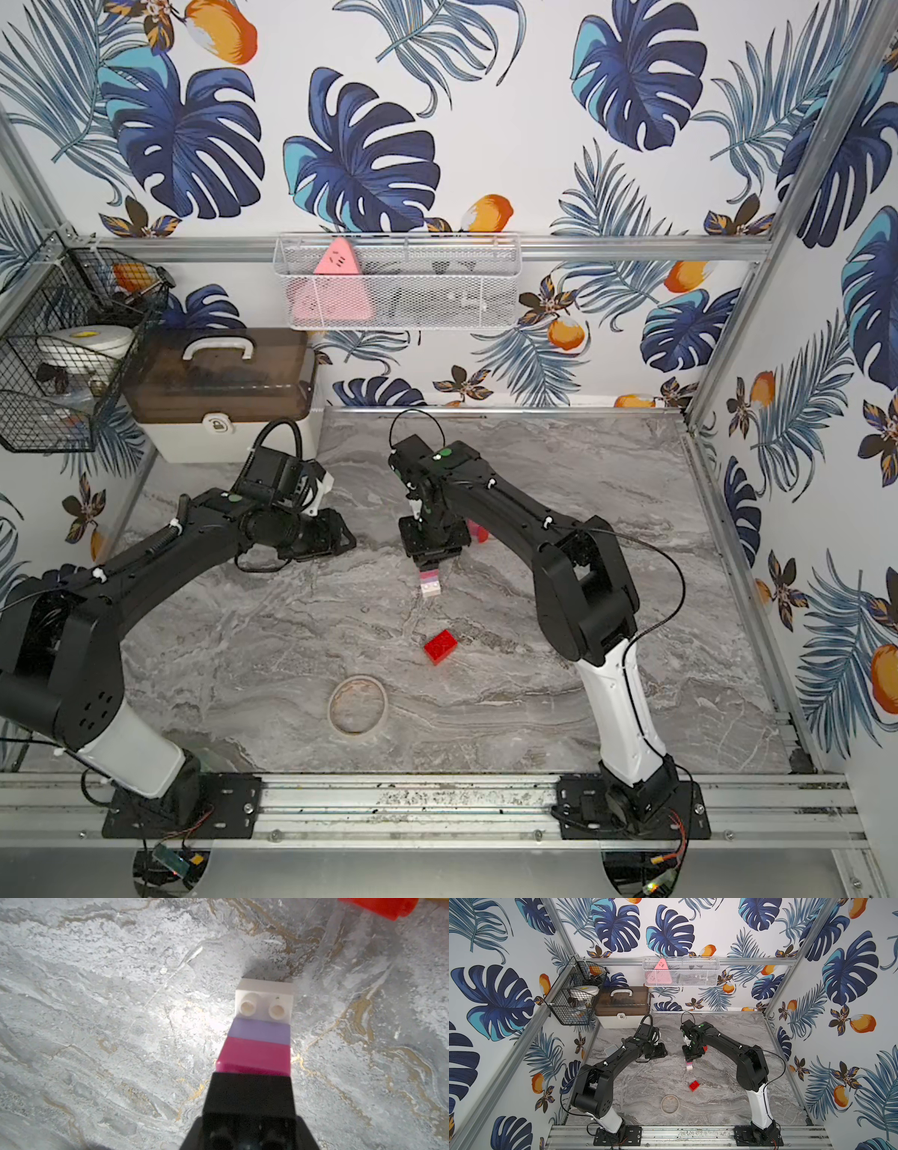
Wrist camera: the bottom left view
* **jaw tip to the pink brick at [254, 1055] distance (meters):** 0.03
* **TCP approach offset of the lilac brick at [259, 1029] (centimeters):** 4
